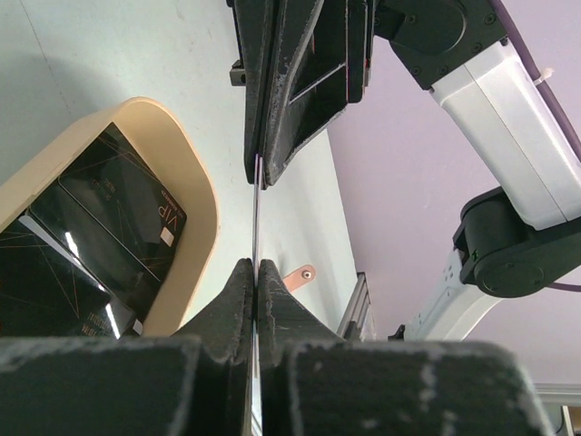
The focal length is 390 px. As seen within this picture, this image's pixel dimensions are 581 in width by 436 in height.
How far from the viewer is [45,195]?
16.1cm

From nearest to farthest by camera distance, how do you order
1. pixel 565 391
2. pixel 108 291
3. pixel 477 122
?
pixel 108 291
pixel 477 122
pixel 565 391

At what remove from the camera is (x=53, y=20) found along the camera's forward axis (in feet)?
0.668

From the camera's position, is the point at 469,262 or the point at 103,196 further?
the point at 469,262

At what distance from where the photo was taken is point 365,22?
190 millimetres

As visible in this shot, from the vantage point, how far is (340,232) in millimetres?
784

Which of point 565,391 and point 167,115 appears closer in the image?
point 167,115

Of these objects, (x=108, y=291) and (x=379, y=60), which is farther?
(x=379, y=60)

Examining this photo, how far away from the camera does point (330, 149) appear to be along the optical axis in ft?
2.915

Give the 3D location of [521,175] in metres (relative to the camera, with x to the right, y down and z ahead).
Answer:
(0.187, -0.034, 0.331)

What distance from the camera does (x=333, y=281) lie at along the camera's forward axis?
0.673 meters

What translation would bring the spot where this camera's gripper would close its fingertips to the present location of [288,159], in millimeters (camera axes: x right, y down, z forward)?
(12, -44, 22)

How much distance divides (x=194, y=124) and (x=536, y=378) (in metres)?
0.938

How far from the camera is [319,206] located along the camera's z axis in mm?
658

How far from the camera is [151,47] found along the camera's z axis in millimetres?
285

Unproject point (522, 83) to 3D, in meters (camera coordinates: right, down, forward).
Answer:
(0.159, -0.093, 0.279)

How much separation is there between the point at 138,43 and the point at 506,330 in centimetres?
91.7

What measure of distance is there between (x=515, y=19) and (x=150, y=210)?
2.581ft

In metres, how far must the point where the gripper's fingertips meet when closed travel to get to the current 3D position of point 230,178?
0.236

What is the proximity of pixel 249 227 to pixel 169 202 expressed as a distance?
15.7cm

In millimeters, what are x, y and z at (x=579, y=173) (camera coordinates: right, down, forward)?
(229, -36, 327)

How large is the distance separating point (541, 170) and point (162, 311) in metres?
0.306

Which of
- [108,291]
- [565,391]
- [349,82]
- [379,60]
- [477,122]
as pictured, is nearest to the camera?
[108,291]

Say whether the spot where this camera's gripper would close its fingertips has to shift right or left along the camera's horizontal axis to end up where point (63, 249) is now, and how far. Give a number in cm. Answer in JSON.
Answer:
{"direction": "left", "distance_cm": 8.6}

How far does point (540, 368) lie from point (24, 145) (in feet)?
3.389

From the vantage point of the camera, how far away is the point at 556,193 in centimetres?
33.7

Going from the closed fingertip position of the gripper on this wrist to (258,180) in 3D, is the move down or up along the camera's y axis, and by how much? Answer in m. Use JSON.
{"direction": "up", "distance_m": 0.033}
